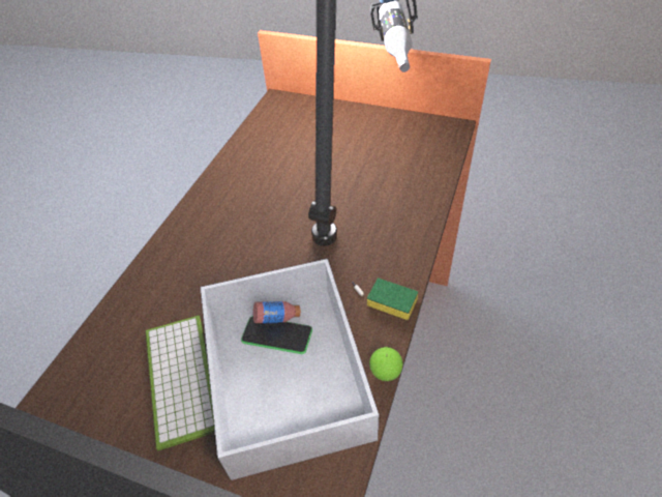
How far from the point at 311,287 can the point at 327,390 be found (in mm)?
265

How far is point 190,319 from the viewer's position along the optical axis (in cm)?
125.9

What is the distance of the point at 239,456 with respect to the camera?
943mm

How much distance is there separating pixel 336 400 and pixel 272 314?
246mm

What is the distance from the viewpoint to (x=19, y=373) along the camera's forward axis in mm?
2255

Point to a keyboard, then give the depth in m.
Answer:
(179, 382), 1.144 m

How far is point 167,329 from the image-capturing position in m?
1.239

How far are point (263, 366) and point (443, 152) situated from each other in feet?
2.996

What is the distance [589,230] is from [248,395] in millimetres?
2174

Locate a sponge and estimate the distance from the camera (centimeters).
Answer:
(392, 298), 124.9 centimeters

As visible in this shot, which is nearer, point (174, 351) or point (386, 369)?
point (386, 369)

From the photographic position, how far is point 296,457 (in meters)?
1.012

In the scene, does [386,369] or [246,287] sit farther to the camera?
[246,287]

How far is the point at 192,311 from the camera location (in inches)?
50.91

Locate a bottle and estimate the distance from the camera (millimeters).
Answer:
(396,33), 1479 millimeters

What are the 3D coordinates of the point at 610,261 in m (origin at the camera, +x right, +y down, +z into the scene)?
(1.357, 0.063, 2.505)

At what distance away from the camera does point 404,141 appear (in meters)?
1.713

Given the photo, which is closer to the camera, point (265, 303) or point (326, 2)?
point (326, 2)

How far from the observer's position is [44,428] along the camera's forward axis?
1.623ft

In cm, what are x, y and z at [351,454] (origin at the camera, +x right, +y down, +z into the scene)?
(4.1, 41.2, 103.7)
